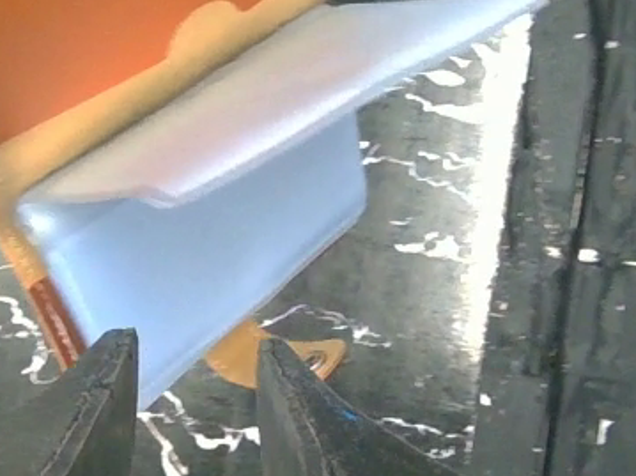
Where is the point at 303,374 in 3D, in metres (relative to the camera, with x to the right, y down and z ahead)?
(-0.002, 0.021, 0.118)

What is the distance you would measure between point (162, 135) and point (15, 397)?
25.8 cm

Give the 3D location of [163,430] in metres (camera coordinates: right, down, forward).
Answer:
(-0.072, 0.090, 0.347)

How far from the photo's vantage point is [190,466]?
0.346 m

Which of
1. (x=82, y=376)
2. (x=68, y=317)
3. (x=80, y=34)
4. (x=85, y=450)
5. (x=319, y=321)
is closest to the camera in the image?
(x=85, y=450)

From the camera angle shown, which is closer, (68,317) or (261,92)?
(261,92)

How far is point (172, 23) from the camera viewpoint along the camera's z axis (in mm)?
151

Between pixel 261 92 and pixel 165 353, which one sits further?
pixel 165 353

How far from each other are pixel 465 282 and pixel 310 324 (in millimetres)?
71

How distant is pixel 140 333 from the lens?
169 millimetres

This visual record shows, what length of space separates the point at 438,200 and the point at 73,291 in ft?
0.760

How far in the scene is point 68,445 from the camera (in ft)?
0.279

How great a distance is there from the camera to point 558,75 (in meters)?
0.371

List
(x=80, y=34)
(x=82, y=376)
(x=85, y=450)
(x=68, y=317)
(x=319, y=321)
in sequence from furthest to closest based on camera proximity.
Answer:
(x=319, y=321) → (x=68, y=317) → (x=80, y=34) → (x=82, y=376) → (x=85, y=450)

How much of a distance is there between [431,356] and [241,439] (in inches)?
3.68

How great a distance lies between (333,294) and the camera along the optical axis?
1.165ft

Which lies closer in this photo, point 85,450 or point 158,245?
point 85,450

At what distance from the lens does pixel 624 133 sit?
368 millimetres

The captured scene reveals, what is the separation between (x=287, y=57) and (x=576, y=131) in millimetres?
245

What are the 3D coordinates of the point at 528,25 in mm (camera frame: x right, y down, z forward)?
(94, -97, 369)

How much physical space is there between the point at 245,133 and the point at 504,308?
10.15 inches

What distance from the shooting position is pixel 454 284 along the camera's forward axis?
35.6 cm

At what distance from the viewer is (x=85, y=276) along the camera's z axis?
0.508ft
